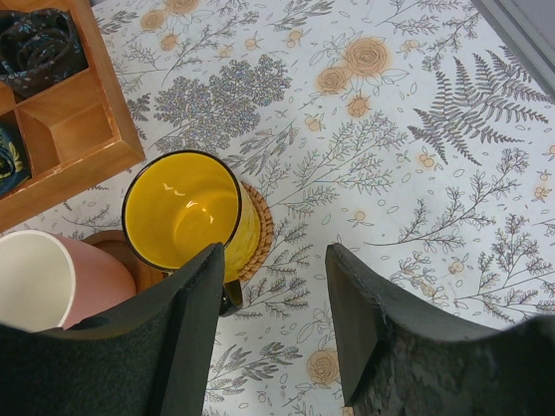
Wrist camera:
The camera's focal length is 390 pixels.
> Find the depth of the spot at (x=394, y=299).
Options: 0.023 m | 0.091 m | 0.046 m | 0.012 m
0.091 m
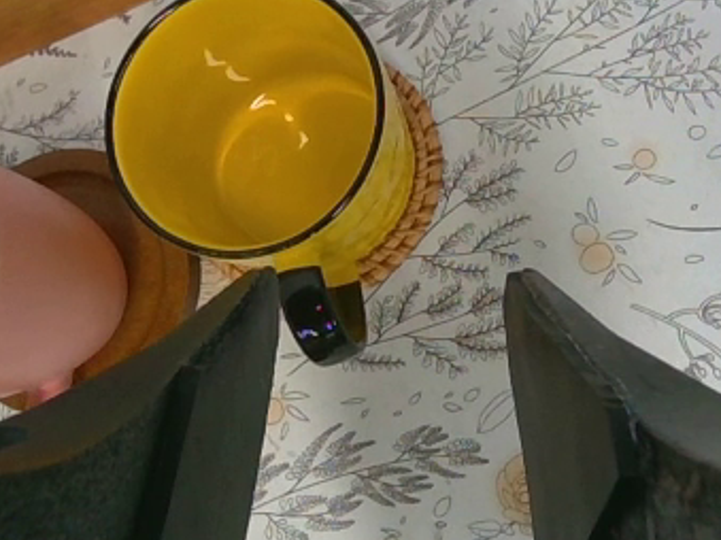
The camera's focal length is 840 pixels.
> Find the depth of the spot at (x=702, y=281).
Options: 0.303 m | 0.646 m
0.303 m
